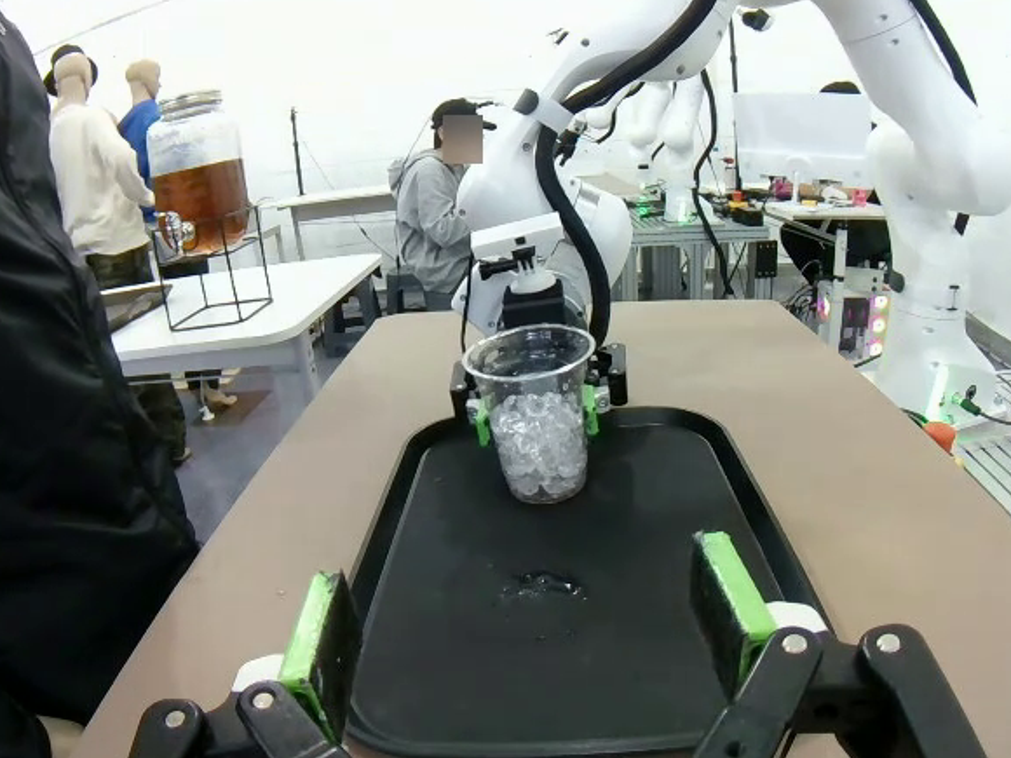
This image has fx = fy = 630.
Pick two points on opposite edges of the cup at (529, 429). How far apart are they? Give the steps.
True size ≈ 13.2 cm
Edge pixels: (529, 326), (529, 502)
Apparent size = 502 - 326 = 176 px
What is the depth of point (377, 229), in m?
3.55
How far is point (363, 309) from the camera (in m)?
3.51
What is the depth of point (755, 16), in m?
2.47
